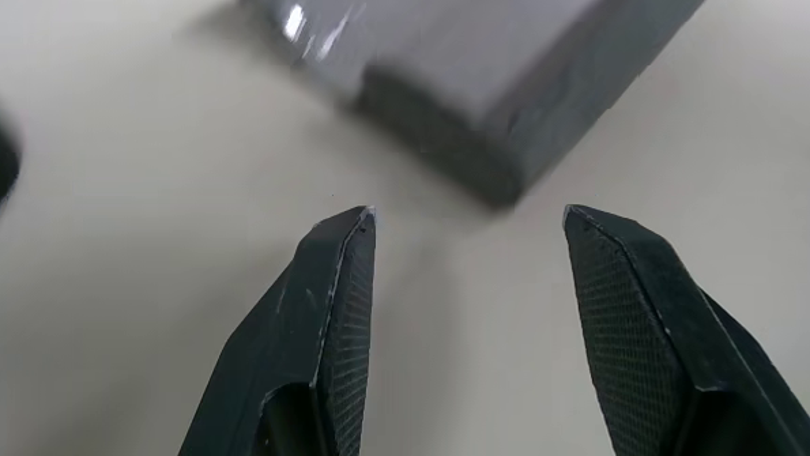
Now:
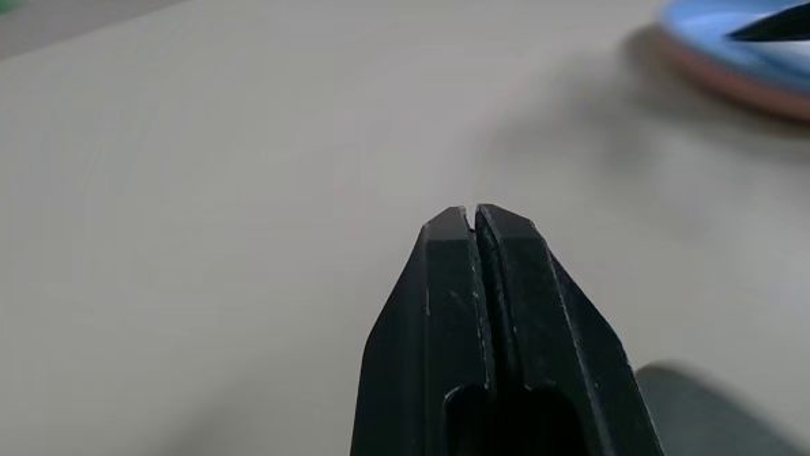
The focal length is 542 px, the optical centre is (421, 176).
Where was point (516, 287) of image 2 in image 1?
on the gripper
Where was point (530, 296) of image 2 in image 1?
on the gripper
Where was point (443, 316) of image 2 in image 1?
on the gripper
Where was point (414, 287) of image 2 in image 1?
on the gripper
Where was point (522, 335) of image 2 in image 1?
on the gripper
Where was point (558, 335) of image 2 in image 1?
on the gripper
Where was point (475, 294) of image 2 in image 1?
on the gripper
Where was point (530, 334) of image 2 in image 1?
on the gripper
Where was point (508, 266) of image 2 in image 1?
on the gripper
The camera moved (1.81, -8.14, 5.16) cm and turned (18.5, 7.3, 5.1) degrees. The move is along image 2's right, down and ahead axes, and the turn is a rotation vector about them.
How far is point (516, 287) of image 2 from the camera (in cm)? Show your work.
Same point in image 1: it moves with the camera, so can't triangulate
Estimated depth ≈ 6.9 cm
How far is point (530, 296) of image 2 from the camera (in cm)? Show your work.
Same point in image 1: it moves with the camera, so can't triangulate
Estimated depth ≈ 6.8 cm
